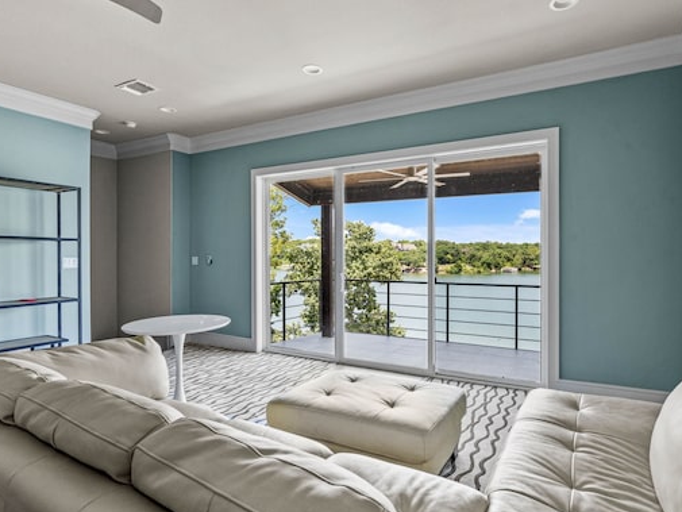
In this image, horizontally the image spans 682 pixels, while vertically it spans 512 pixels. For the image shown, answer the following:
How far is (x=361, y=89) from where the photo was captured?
12.4 feet

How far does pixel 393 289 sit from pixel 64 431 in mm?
3482

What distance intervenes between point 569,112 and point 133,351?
3.39 meters

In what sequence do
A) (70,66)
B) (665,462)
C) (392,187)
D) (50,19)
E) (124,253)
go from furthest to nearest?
(124,253) > (392,187) > (70,66) > (50,19) > (665,462)

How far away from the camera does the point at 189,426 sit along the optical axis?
900 millimetres

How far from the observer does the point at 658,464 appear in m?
1.28

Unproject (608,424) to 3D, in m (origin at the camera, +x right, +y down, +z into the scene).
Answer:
(1.10, 0.70, 1.68)

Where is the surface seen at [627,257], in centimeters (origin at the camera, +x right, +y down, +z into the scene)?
(212, 1, 297)

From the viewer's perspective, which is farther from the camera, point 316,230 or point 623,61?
point 316,230

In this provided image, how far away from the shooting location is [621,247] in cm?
298

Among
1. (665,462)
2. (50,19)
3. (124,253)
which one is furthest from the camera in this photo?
(124,253)

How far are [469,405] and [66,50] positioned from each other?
12.9ft

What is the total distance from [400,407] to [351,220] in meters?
2.59

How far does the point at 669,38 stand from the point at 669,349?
217cm

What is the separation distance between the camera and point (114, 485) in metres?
0.88

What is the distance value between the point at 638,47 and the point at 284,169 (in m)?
3.39

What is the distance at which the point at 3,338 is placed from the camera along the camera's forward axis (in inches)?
159

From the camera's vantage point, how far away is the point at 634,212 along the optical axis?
2932 millimetres

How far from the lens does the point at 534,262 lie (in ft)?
12.3

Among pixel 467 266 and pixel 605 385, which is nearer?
pixel 605 385

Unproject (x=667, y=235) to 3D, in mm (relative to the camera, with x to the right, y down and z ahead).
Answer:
(2322, -144, 2818)

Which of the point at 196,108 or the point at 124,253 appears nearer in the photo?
the point at 196,108

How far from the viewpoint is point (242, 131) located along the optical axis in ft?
16.7
